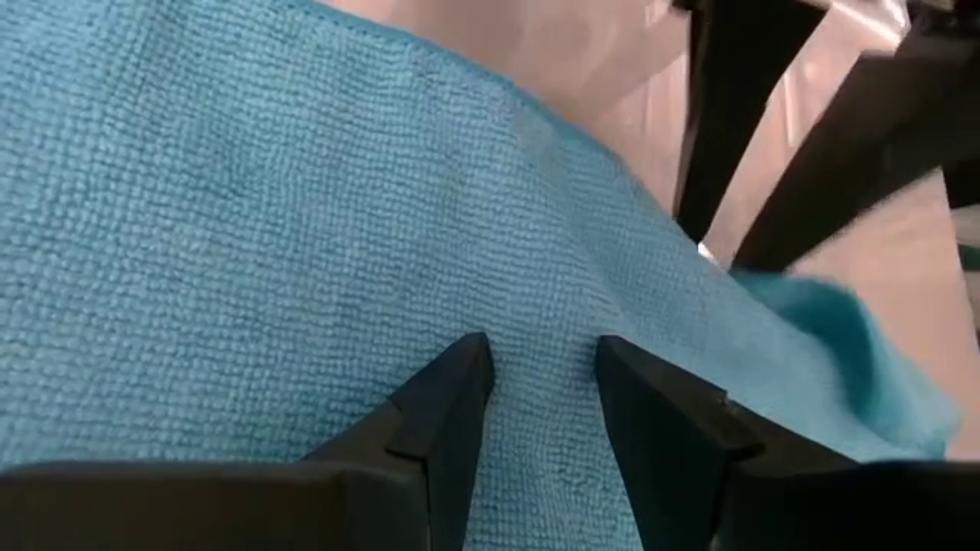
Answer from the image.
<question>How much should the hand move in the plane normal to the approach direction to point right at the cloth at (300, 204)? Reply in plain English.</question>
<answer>Needs 4.9 cm left and 3.5 cm up to point at the cloth.</answer>
